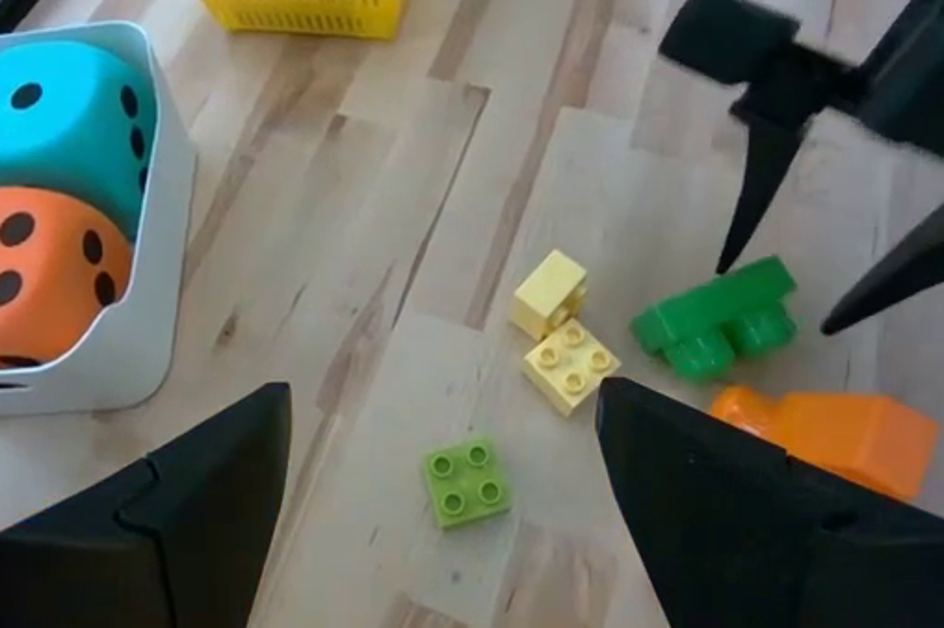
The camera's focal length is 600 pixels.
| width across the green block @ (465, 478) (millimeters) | 32 |
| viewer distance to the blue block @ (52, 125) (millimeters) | 284 |
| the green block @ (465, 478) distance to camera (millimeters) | 258 |
